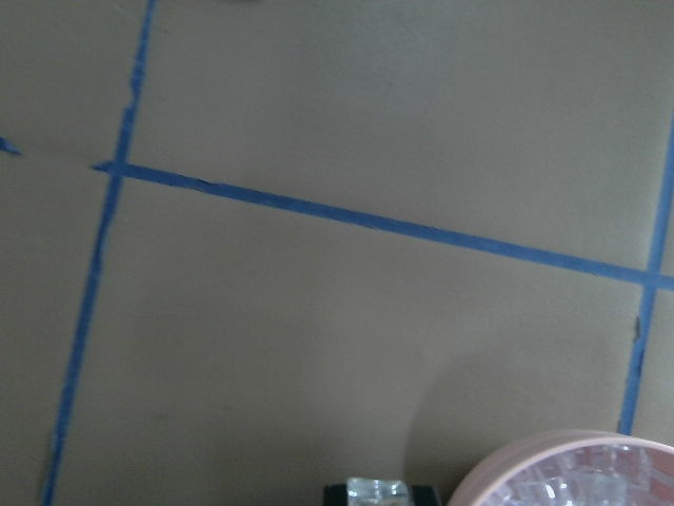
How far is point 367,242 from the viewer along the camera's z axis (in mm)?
362

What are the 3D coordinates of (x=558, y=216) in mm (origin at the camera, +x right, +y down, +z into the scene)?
(164, -26, 363)

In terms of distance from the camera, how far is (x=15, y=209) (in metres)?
0.360

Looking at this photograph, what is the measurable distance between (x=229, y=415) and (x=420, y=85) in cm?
28.3

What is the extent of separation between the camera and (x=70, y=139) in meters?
0.362

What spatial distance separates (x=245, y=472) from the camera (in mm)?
356

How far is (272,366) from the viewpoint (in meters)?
0.358

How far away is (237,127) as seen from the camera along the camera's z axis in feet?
1.194

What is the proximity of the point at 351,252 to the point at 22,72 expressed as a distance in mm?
281

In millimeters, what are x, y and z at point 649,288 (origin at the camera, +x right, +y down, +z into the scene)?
(232, 27, 362)

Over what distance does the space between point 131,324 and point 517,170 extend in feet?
1.012

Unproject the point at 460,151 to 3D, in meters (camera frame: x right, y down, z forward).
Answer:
(0.092, -0.075, 0.365)

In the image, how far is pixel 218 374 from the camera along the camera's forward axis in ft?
1.174

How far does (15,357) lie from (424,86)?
0.364 meters

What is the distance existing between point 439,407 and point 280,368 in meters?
0.120

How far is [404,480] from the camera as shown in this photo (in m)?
0.356

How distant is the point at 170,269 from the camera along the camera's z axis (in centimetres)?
36.0

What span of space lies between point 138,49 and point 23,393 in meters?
0.269
